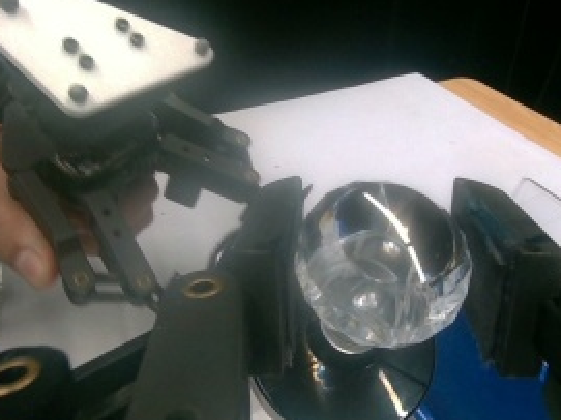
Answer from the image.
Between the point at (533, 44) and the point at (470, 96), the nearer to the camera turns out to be the point at (470, 96).
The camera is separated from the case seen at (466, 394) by 231 mm.
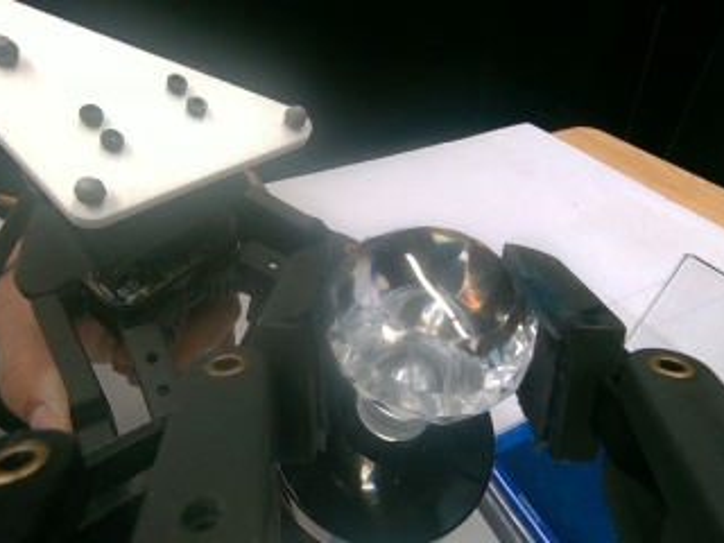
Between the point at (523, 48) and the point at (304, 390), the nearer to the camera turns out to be the point at (304, 390).
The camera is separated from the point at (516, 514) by 212 mm.
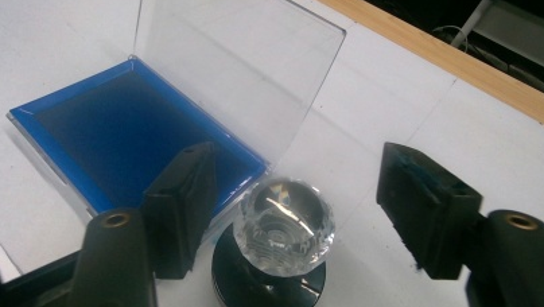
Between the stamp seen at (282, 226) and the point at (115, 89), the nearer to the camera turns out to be the stamp seen at (282, 226).
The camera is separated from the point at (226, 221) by 164 mm.
